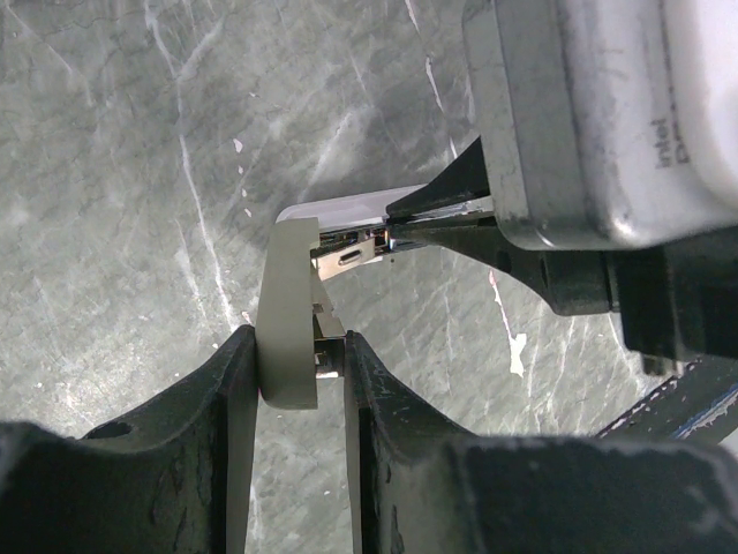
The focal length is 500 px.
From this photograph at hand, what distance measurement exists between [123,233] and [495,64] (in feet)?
0.592

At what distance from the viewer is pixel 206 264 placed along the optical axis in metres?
0.225

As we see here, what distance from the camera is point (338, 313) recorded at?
0.870ft

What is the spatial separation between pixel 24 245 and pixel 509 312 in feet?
0.870

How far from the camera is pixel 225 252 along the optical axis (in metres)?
0.227

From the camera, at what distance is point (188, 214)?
214 millimetres

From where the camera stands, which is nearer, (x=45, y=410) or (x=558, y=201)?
(x=558, y=201)

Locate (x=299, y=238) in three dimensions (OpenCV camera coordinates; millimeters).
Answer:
(-27, -15, 190)

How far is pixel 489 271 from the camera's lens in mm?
304

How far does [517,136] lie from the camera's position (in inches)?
2.80

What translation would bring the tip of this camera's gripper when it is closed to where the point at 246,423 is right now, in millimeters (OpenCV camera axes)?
(-8, 15, -38)

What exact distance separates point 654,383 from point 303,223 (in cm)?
35.4

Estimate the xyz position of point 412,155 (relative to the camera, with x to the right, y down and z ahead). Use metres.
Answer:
(0.021, -0.062, 0.256)

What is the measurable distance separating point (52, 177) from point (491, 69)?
18.2cm

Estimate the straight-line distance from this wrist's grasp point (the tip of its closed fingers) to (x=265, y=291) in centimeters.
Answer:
2.0

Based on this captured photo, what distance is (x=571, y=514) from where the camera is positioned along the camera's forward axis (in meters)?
0.032

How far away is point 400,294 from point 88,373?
0.532 feet

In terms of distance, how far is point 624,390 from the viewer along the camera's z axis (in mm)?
405

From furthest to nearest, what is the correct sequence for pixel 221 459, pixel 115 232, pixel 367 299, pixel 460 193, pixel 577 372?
pixel 577 372
pixel 367 299
pixel 115 232
pixel 460 193
pixel 221 459

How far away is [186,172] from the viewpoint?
0.208m

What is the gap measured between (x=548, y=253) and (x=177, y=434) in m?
0.100

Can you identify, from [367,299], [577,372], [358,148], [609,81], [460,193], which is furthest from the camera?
[577,372]

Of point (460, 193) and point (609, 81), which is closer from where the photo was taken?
point (609, 81)

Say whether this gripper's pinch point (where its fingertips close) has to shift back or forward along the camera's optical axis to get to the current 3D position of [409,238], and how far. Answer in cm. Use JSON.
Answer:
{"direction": "forward", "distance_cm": 6.9}

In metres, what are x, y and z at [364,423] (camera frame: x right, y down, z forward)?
(-0.001, 0.024, 0.082)

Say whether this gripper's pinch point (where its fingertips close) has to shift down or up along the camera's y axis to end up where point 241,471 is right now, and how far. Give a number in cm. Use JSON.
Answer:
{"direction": "down", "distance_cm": 2.2}

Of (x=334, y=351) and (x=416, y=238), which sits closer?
(x=334, y=351)
